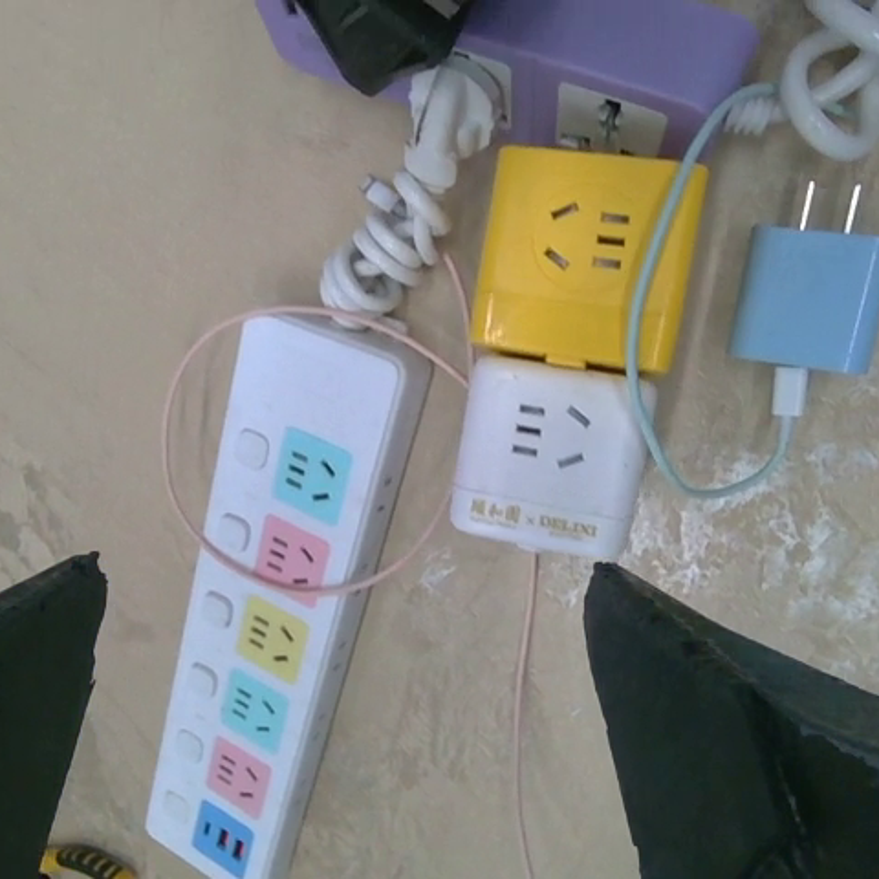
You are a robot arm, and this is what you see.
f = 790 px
Which half of the photo could you skip when looking for the purple socket strip at (658, 54), left or right?
Answer:
Left.
Starting from the centre of the picture, which direction leads away from the purple socket strip at (658, 54), left or right?
Answer:
Left.
Suppose the picture is drawn on a screen starting at its top row. Which shows up first, the yellow cube plug at (577, 200) or the purple socket strip at (658, 54)?
Answer:
The purple socket strip.
After mirroring the image top-to-bottom, which would appear higher, the white plug at (550, 458) or the yellow cube plug at (577, 200)?
Answer:
The white plug.
